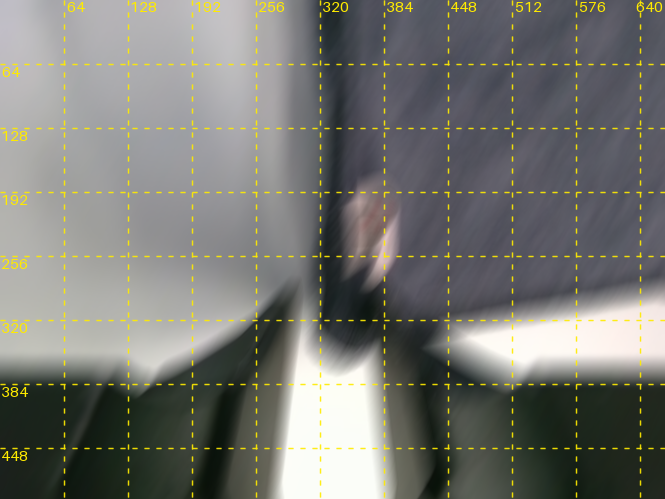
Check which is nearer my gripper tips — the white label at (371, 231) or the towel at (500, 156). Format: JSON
{"result": "white label"}
